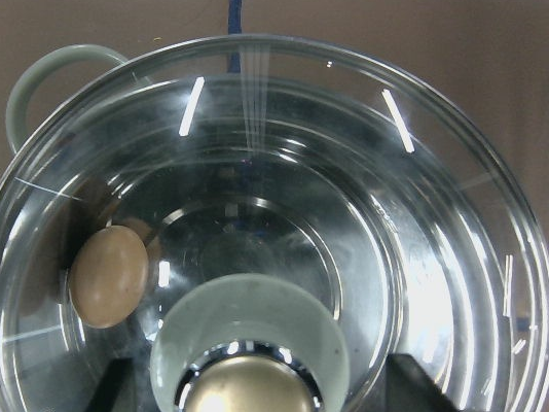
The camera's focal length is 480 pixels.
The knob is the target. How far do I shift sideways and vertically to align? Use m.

Left: 0.004 metres, down: 0.006 metres.

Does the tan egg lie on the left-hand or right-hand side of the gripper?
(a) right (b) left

(b) left

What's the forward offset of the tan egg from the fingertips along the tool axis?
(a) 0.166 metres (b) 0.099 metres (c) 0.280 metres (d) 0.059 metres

(b) 0.099 metres

